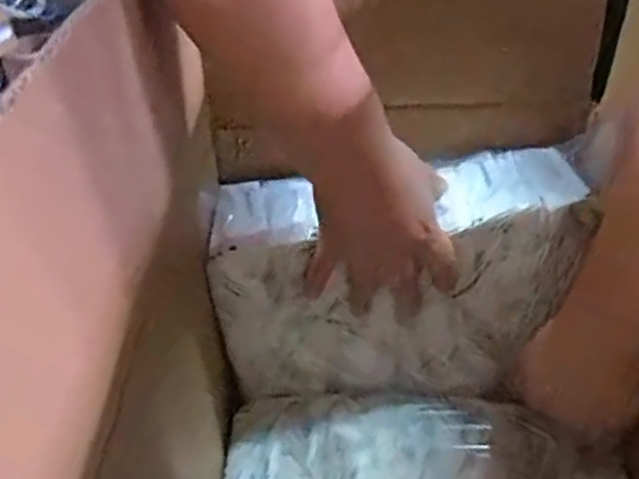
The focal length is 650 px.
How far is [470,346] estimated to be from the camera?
51.9 centimetres

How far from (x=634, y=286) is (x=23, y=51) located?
3.129 feet

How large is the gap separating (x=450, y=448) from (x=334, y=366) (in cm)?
11.0

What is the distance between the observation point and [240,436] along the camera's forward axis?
0.518m

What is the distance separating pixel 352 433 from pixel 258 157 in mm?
232

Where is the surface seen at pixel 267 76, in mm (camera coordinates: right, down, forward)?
(-26, -81, 325)

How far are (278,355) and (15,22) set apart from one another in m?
0.763

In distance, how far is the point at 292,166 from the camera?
1.731 feet

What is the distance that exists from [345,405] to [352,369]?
30 millimetres

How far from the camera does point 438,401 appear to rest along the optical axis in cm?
53.6

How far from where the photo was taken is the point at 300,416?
1.727 feet

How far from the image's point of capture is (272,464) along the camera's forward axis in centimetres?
49.5

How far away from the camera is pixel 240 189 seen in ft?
1.692

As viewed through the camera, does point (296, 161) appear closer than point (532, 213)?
No

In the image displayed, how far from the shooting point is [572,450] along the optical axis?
0.488 m

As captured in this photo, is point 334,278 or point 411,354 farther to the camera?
point 411,354

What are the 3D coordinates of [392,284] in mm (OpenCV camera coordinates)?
(54, 33, 481)

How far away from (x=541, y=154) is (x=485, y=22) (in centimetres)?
11.1

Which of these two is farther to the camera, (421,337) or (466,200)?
(421,337)

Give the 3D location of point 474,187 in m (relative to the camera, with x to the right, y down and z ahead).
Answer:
(0.114, -0.039, 0.480)

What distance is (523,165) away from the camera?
1.595ft
